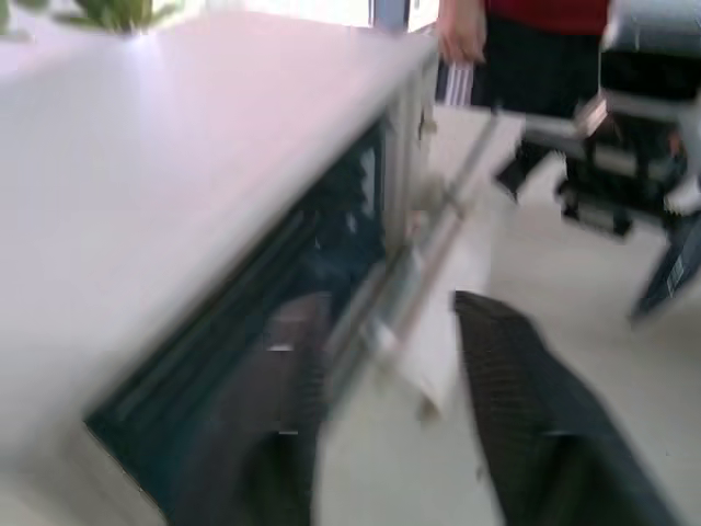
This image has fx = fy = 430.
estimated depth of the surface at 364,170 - 0.31 metres.
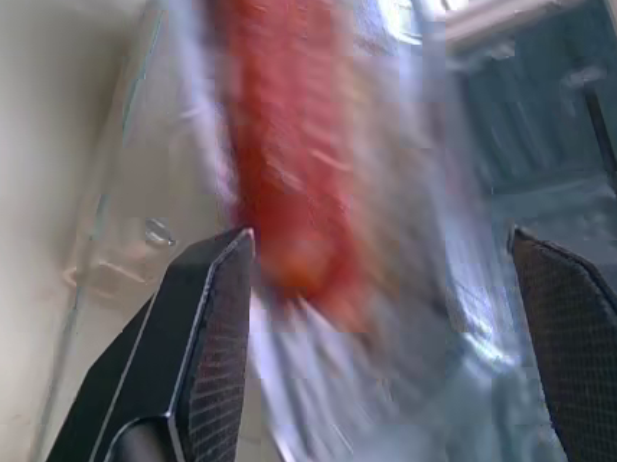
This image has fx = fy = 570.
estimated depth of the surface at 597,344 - 0.07 metres.
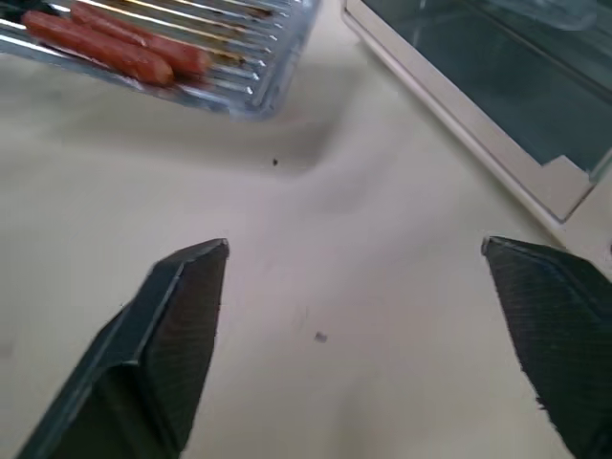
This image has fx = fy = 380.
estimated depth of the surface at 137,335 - 0.06 metres.
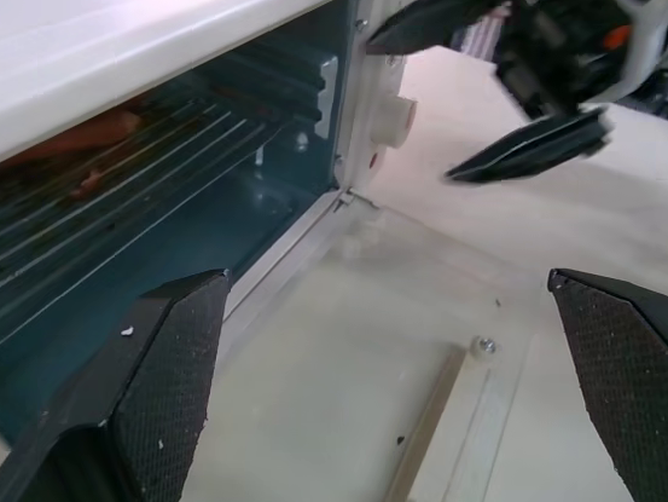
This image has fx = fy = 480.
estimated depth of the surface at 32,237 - 0.22 metres.
